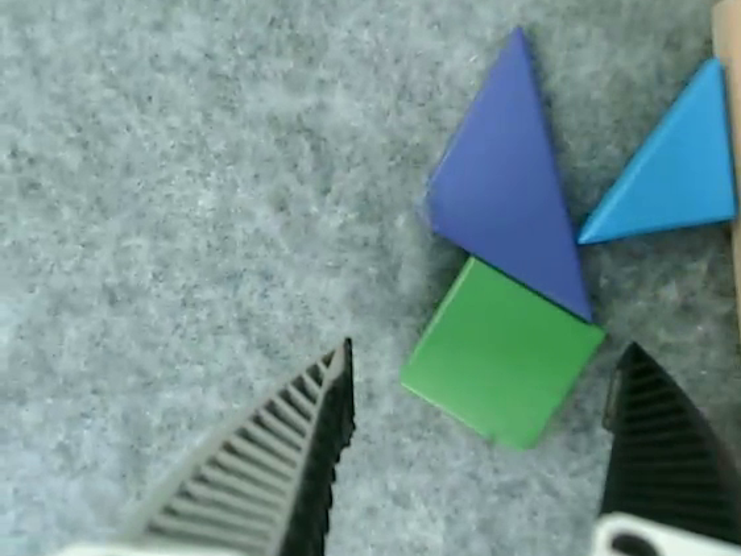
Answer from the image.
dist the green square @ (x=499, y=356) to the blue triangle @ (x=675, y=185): 5 centimeters
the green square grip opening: 4 centimeters
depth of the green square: 14 centimeters
